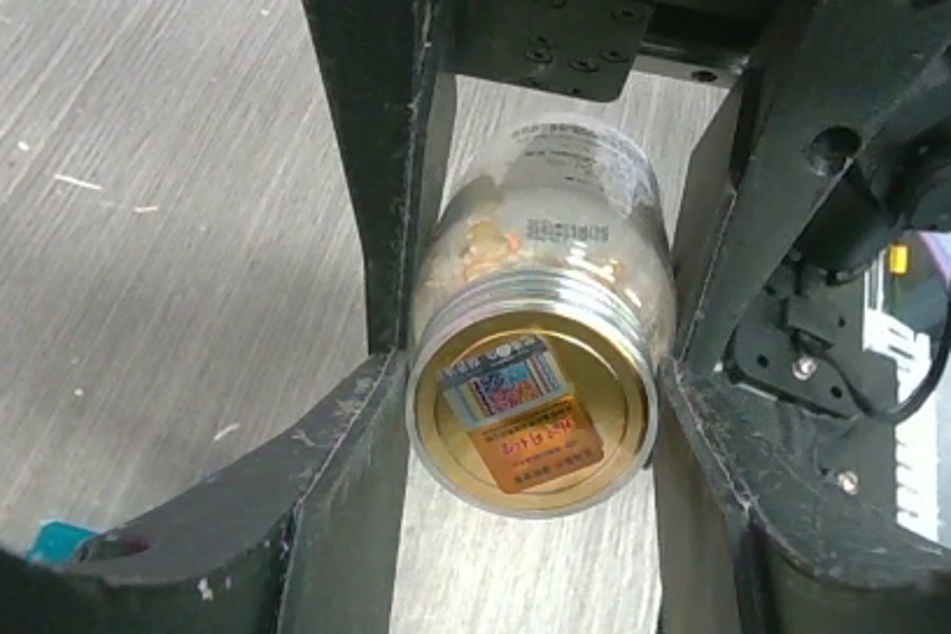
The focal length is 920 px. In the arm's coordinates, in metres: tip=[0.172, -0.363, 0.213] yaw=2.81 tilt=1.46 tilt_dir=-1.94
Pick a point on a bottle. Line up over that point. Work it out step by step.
Bottle: at (544, 299)
Going straight down, the gripper lands at: (523, 377)
Offset right in the picture ≈ -0.004 m
Offset up in the picture ≈ 0.004 m
Picture right, in the arm's axes = (cos(yaw), sin(yaw)) = (cos(2.81), sin(2.81)) = (-0.946, 0.326)
Picture up, in the arm's axes = (-sin(yaw), cos(yaw)) = (-0.326, -0.946)
Move = offset right * picture right + offset up * picture up = -0.004 * (-0.946, 0.326) + 0.004 * (-0.326, -0.946) = (0.002, -0.005) m
New position = tip + move = (0.172, -0.363) + (0.002, -0.005) = (0.174, -0.368) m
Distance to move = sqrt(0.002^2 + (-0.005)^2) = 0.005 m
Lined up before the move (within 0.02 m)? 0.005 < 0.02, so yes
